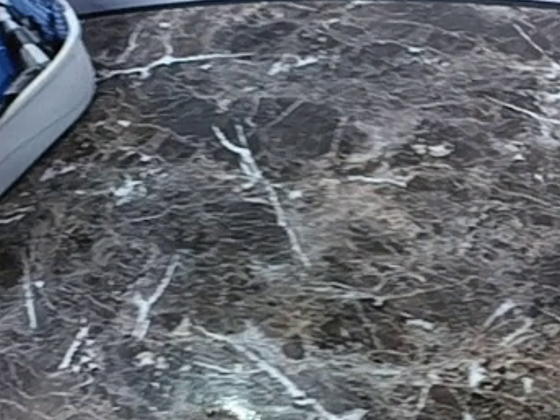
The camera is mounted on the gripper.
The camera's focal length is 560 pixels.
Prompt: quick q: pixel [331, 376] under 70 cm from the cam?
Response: yes

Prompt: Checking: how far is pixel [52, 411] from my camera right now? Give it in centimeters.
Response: around 38.1 cm

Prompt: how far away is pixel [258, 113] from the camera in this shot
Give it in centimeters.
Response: around 46.8 cm

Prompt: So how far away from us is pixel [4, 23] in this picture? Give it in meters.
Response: around 0.535 m

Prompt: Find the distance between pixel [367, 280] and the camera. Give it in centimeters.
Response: around 35.2 cm

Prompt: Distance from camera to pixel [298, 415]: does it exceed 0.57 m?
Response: no

